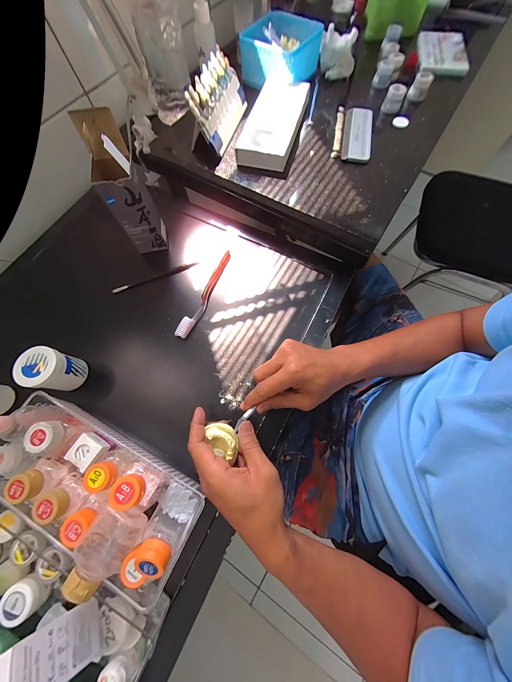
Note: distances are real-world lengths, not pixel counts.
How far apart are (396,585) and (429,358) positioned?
30.2 centimetres

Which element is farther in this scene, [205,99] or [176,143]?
[176,143]

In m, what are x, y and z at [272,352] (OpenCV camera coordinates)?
(0.027, 0.019, 0.370)

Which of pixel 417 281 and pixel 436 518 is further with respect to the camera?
pixel 417 281

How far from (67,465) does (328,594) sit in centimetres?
34.1

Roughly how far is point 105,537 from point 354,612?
272 mm

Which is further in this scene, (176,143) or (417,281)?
(417,281)

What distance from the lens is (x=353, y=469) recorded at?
0.39 m

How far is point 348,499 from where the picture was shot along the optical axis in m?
0.38

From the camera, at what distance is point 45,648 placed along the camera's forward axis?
0.20 meters

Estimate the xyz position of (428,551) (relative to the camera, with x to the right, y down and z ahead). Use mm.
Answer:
(194, 238, 251)

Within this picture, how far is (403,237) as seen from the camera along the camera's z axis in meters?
1.07

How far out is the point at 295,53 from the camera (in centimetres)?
43.8

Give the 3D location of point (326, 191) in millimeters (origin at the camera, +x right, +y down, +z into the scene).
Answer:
(120, -254, 380)

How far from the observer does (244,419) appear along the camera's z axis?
0.979 ft

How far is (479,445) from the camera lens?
209 millimetres

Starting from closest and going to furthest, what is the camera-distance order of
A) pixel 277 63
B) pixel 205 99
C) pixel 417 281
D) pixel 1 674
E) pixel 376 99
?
1. pixel 1 674
2. pixel 205 99
3. pixel 277 63
4. pixel 376 99
5. pixel 417 281

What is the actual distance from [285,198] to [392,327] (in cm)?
35.0

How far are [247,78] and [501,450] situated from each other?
755mm

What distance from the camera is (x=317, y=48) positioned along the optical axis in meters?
0.44

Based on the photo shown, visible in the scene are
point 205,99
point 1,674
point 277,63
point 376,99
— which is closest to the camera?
point 1,674

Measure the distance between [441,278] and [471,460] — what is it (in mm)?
776

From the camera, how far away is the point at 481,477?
0.651 feet
